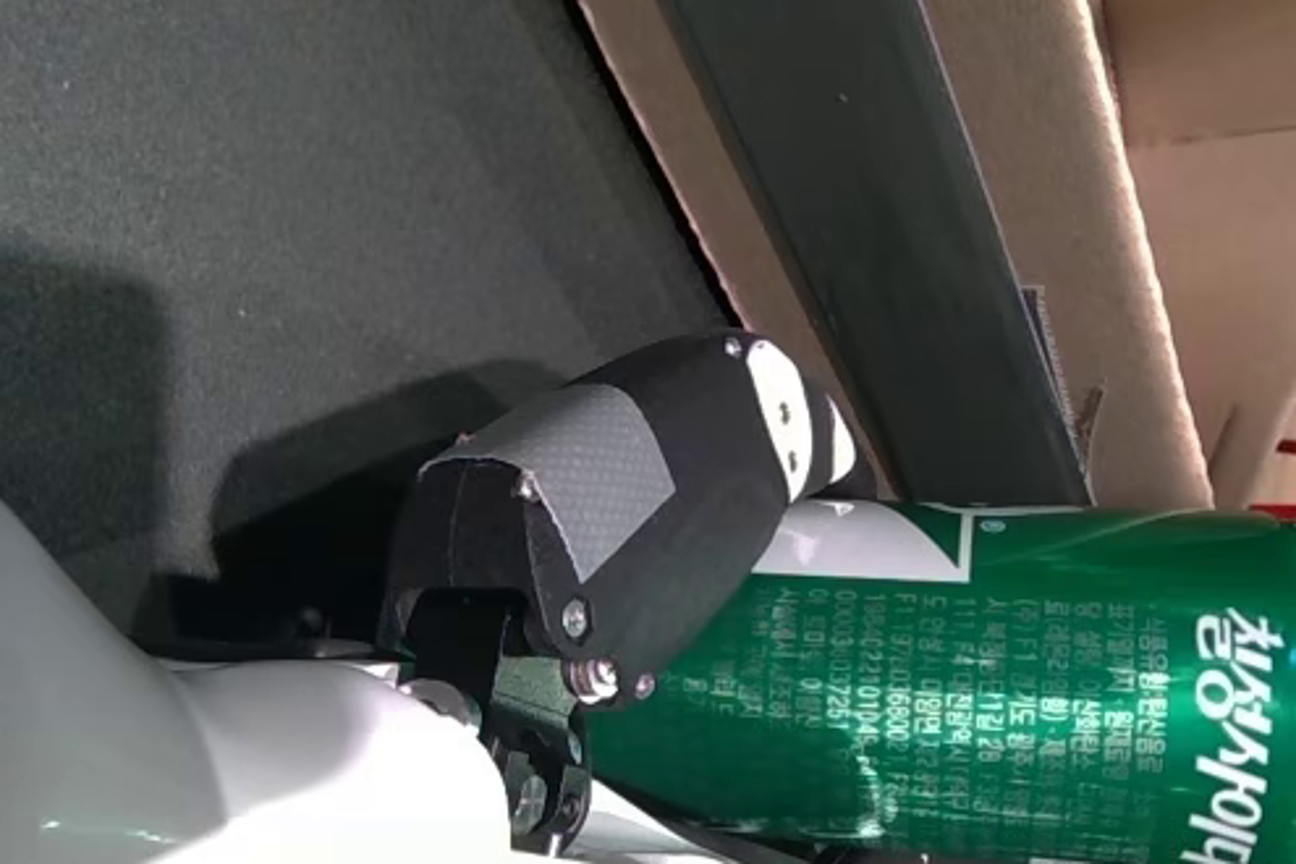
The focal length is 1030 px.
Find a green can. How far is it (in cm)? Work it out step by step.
Location: (1114, 692)
Endpoints: (973, 855), (1006, 511)
Span in the image = sqrt((1006 - 973)^2 + (855 - 511)^2) = 346 px
Real span: about 4.2 cm
Distance = focal length * real span / span in the image = 1030 * 4.2 / 346 = 12.5 cm
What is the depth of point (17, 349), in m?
0.132
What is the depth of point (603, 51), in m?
0.192
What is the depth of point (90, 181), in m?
0.137
